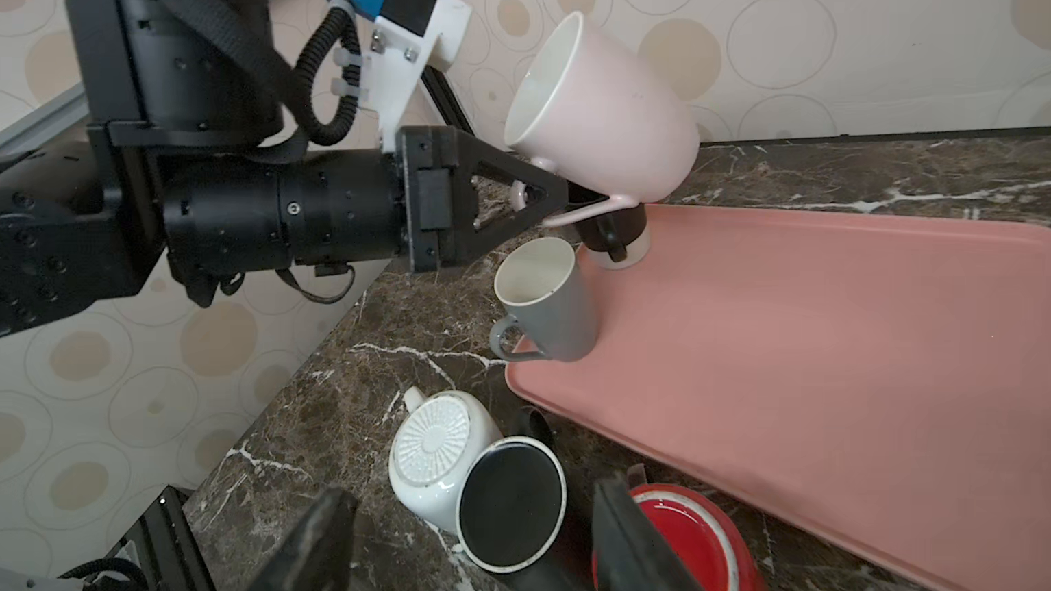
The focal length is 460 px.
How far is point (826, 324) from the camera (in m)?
0.370
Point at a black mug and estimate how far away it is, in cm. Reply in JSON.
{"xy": [619, 236], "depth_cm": 44.9}
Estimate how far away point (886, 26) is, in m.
0.449
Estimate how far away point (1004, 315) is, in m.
0.317
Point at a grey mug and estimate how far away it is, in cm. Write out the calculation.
Position in the image: (548, 300)
Edge pixels: (497, 298), (591, 299)
Size in pixels = sqrt((591 - 497)^2 + (299 - 298)^2) = 94 px
True size: about 8.6 cm
Distance = focal length * true size / size in pixels = 460 * 8.6 / 94 = 42.1 cm
